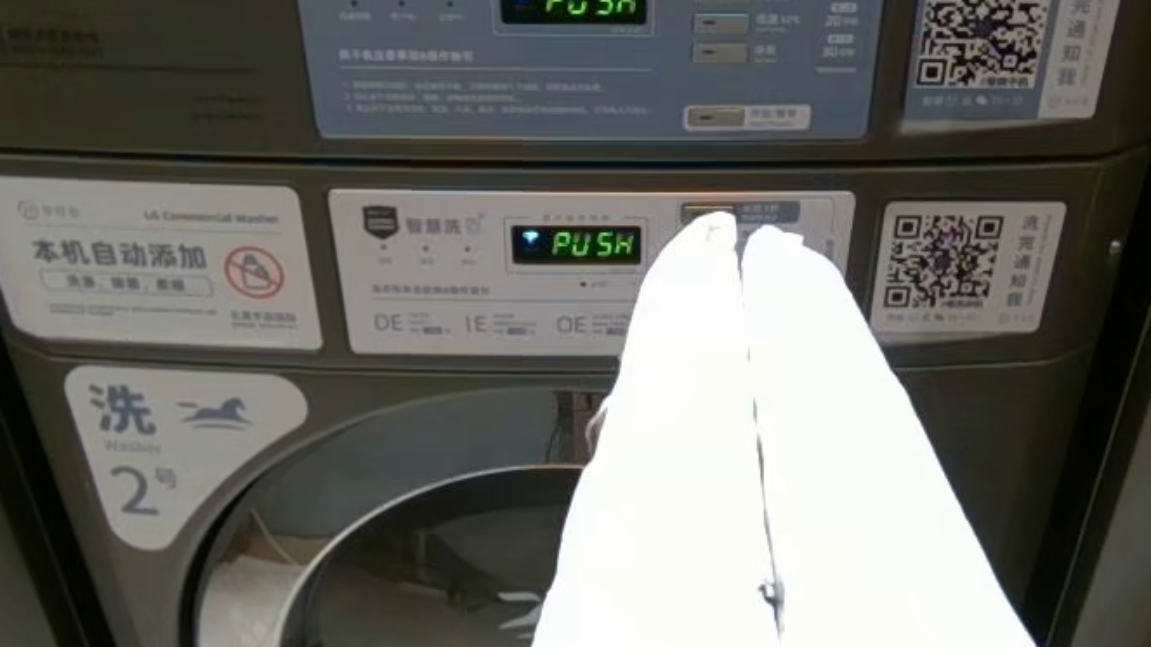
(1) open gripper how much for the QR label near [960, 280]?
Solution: Roughly 0.099 meters
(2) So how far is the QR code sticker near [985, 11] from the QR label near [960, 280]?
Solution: Roughly 0.155 meters
